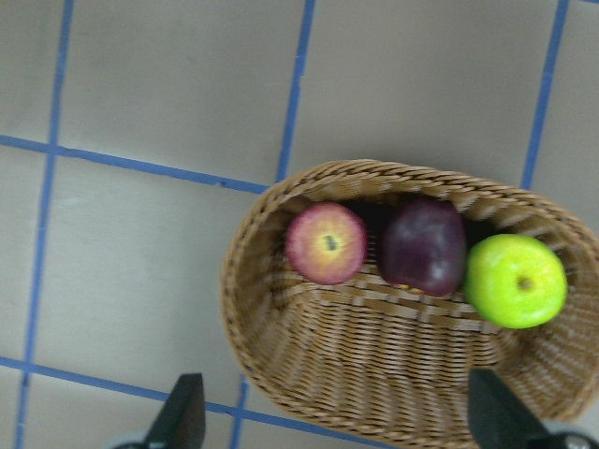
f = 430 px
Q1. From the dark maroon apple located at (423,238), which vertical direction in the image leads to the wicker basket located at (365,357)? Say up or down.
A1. down

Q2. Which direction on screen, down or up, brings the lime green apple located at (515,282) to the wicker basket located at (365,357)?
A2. down

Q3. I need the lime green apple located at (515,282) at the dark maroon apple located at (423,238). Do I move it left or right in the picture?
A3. left

